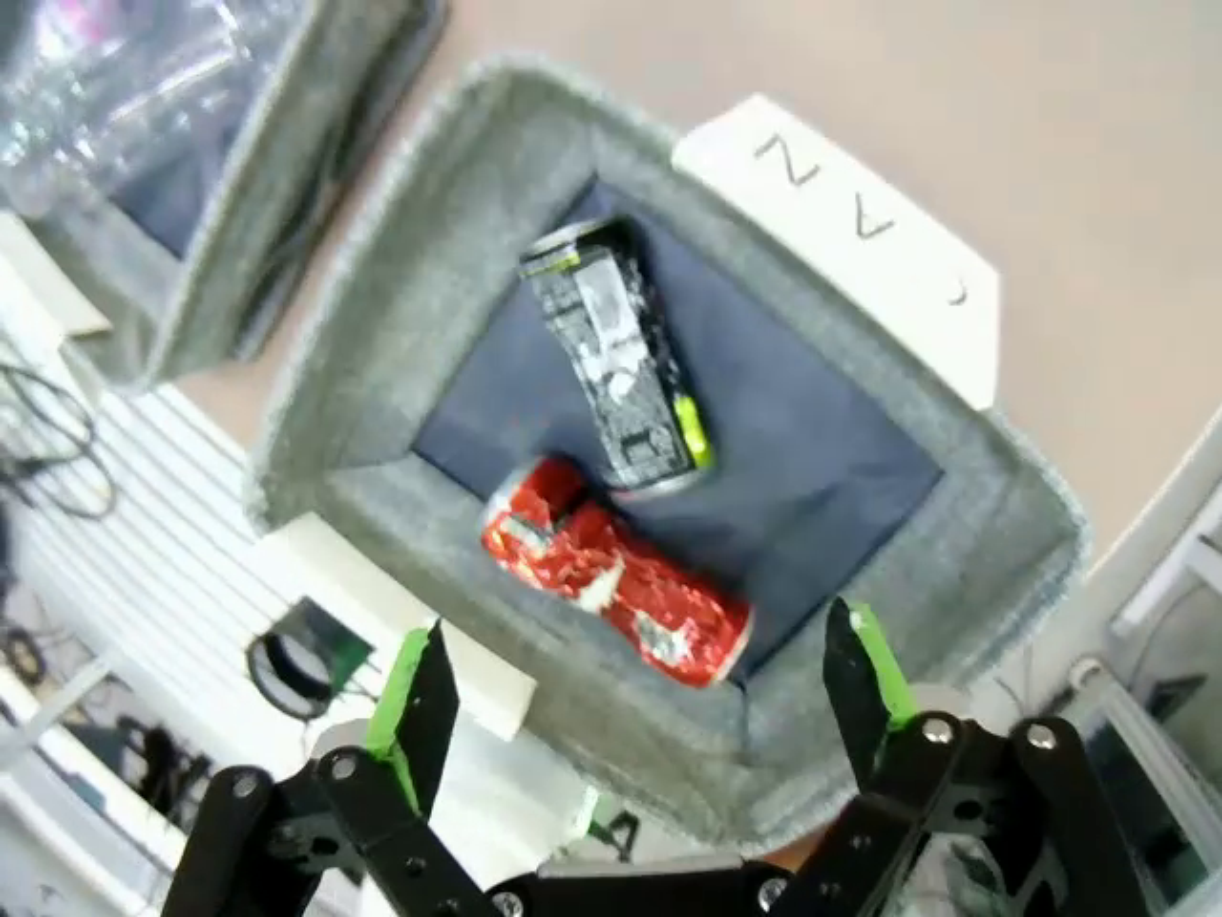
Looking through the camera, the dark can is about 277 millimetres away.
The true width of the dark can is 41 millimetres.
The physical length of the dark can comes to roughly 114 millimetres.
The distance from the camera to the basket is 297 millimetres.
